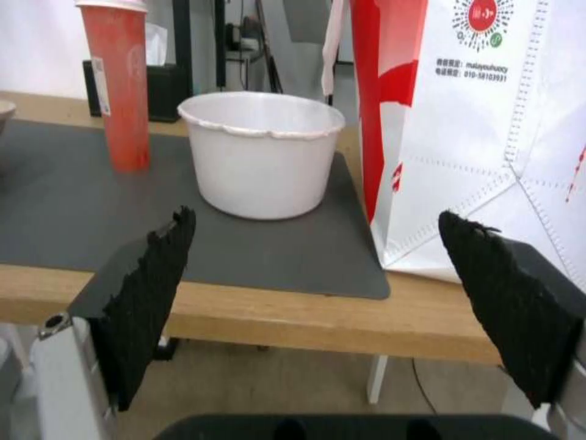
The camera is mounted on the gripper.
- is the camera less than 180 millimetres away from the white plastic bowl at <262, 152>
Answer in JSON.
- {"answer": false}
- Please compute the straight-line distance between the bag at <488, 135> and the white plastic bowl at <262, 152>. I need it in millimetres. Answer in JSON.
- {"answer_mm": 233}
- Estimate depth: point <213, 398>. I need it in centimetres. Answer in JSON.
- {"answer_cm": 108.5}
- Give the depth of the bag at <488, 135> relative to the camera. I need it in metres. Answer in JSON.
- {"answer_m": 0.282}
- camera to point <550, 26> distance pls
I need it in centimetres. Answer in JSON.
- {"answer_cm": 26.3}
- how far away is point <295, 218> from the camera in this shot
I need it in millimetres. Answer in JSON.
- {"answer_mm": 404}
